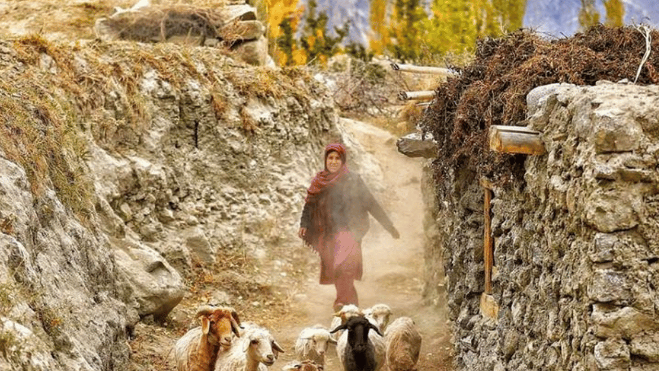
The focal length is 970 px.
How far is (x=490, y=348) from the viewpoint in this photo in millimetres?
8136

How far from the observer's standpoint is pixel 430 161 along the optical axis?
44.8 ft

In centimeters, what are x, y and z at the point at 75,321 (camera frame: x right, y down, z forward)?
(-193, 104, 739)

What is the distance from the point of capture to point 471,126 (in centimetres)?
848

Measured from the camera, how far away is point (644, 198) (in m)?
5.50

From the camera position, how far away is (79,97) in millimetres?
13016

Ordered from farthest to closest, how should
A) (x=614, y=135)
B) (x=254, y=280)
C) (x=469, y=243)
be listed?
(x=254, y=280) > (x=469, y=243) > (x=614, y=135)

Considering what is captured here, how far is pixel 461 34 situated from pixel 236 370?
15866mm

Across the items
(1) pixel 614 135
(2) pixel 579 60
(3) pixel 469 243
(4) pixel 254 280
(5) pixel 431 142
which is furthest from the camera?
(4) pixel 254 280

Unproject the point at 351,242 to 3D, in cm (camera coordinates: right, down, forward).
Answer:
(29, 74, 1262)

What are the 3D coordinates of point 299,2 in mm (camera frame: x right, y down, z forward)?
(-1034, -6382, 33857)

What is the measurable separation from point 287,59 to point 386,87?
572 centimetres

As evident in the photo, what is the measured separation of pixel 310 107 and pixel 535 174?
35.4ft

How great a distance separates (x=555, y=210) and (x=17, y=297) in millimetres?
3461

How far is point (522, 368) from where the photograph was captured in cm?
704

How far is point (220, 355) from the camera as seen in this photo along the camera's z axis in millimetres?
8890

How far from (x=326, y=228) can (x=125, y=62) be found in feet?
13.8

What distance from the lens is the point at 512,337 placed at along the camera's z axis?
24.1 ft

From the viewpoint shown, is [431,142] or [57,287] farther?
[431,142]

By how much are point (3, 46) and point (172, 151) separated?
3.24m

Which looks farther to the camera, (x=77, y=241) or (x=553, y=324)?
(x=77, y=241)

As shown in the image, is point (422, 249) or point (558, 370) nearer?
point (558, 370)

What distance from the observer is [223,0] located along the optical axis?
764 inches
